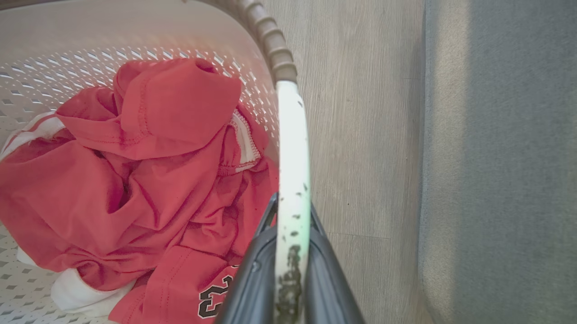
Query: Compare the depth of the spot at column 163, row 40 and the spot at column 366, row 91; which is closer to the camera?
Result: the spot at column 163, row 40
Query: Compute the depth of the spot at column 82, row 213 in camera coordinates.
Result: around 16.8 centimeters
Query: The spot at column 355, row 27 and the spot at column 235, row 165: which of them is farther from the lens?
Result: the spot at column 355, row 27
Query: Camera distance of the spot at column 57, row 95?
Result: around 20.5 centimeters
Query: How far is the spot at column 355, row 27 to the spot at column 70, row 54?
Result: around 46.3 centimeters
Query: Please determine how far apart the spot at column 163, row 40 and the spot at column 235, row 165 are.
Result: around 10.8 centimeters
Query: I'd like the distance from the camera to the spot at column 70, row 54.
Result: around 17.7 centimeters
